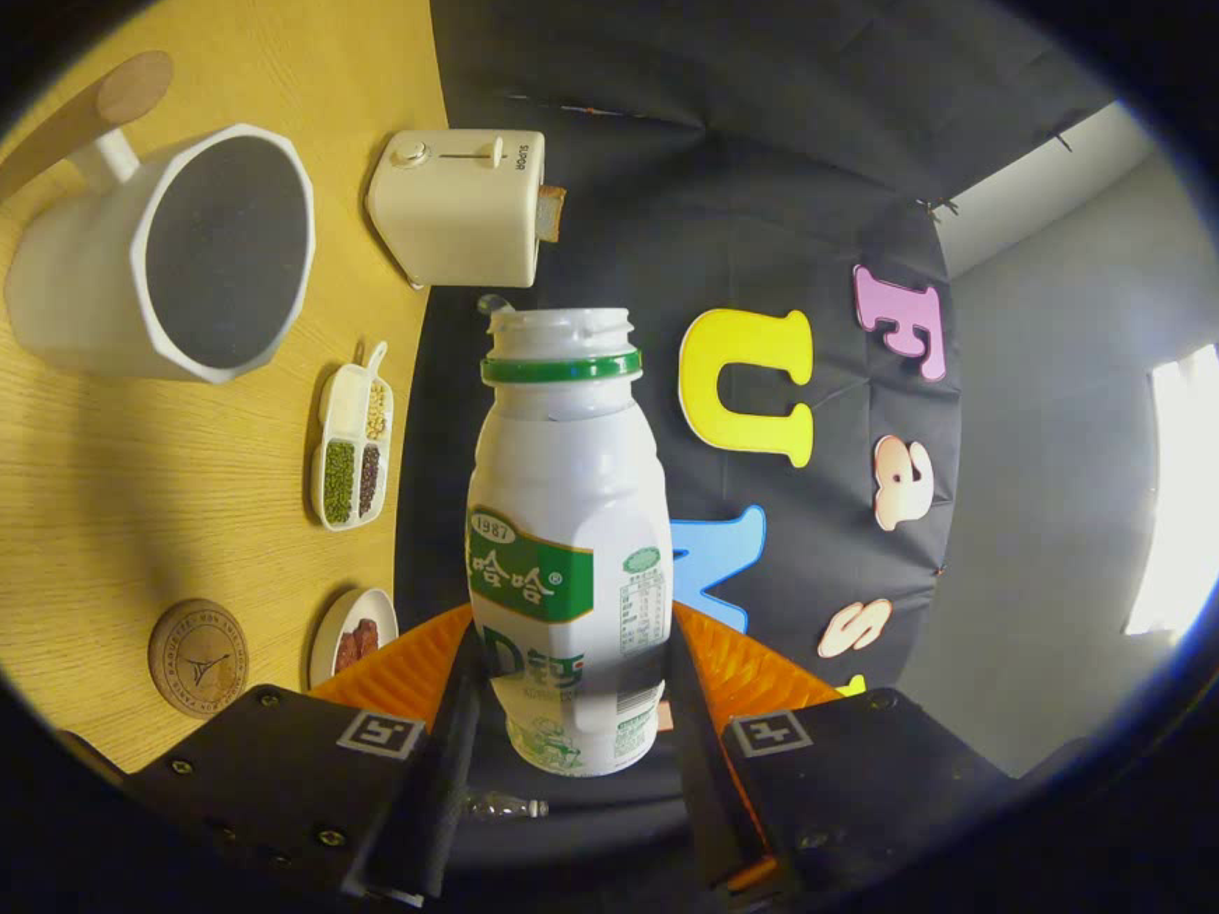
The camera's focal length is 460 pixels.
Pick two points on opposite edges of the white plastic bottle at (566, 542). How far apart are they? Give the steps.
Physical size ≈ 5.1 cm
Edges: (466, 542), (669, 542)
Apparent size = 669 − 466 = 203 px
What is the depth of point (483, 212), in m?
0.500
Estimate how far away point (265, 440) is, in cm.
31.5
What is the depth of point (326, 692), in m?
0.080
